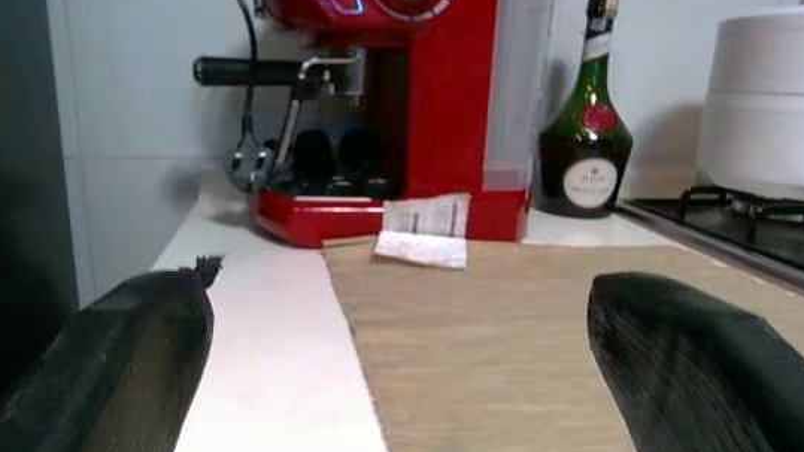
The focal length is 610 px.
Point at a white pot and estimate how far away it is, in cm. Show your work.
Pixel: (759, 135)
Endpoints: (759, 14), (759, 194)
Span in pixels = 194 - 14 = 180 px
Actual span ≈ 16.6 cm
Distance from the camera = focal length * actual span / span in pixels = 610 * 16.6 / 180 = 56.3 cm
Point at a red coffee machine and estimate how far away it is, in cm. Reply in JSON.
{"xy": [422, 8], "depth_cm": 47.4}
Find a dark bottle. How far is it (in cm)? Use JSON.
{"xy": [585, 149], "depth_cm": 63.6}
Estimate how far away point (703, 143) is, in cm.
62.4
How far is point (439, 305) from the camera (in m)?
0.394
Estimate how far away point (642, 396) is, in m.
0.085
